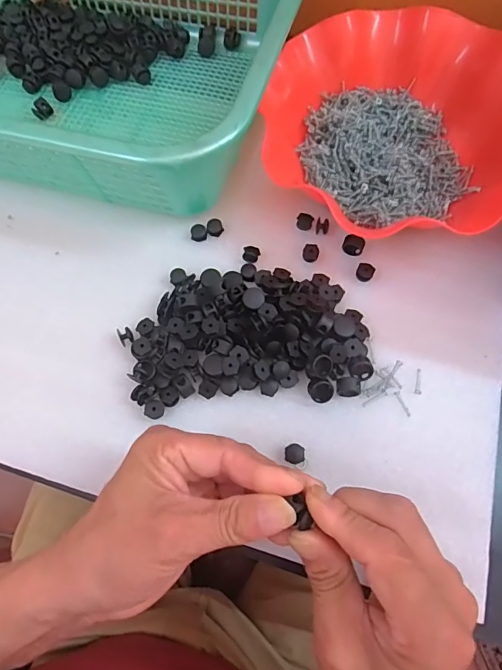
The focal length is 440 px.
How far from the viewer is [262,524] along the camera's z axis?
0.695 feet

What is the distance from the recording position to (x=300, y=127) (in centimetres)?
39.3

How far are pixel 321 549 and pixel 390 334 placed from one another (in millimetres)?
174

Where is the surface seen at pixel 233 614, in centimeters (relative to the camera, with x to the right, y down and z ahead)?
(-1.6, 26.5, 41.9)

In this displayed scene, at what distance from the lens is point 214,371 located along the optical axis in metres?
0.32

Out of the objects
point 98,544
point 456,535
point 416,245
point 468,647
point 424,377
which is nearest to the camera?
point 468,647

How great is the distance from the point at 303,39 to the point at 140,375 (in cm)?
31.7

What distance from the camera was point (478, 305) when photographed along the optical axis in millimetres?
342

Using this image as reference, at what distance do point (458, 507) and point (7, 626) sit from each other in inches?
10.44

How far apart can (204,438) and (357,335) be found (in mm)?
146

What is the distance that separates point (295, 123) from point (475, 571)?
0.37 metres

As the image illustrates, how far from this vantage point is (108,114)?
1.415 ft

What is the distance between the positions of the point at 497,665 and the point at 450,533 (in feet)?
2.73

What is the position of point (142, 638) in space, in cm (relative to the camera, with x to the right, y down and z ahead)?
(-8.8, 24.5, 35.6)

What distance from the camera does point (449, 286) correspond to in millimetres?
350

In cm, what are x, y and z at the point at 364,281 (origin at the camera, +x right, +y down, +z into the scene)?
(9.1, -4.2, 35.3)

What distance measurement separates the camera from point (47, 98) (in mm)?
433

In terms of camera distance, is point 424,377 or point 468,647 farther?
point 424,377

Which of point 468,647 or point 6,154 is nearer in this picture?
point 468,647

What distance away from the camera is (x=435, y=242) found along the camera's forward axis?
14.19 inches

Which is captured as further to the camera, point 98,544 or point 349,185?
point 349,185

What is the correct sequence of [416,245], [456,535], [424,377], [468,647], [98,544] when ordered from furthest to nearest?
[416,245] > [424,377] > [456,535] > [98,544] > [468,647]

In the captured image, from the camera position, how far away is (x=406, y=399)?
0.32 meters
